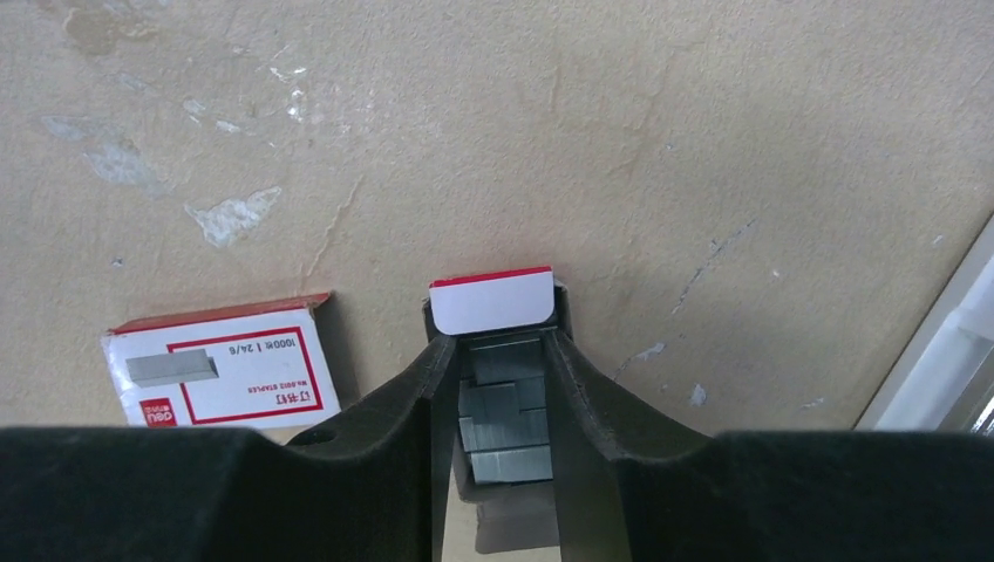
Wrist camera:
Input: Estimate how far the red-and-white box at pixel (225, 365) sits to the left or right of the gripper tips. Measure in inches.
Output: left 3.2
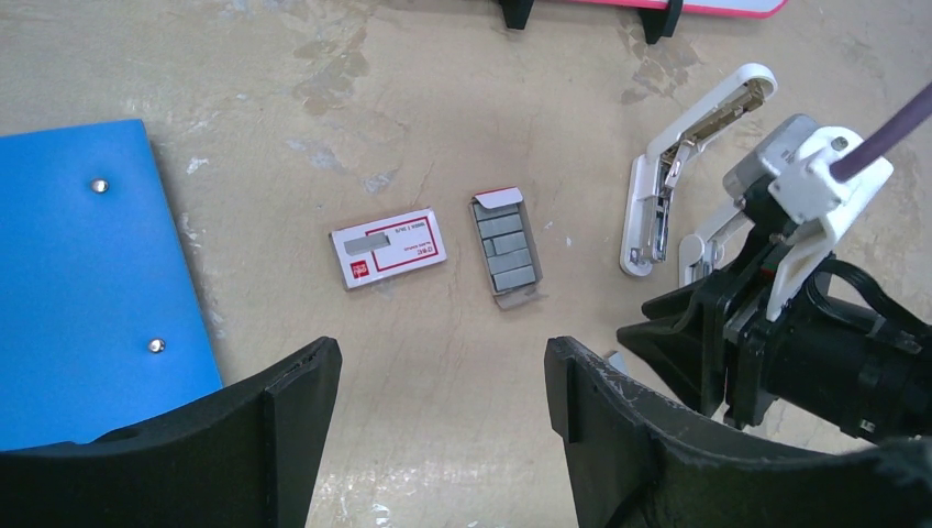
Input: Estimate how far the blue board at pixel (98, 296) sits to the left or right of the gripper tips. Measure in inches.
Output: left 7.2
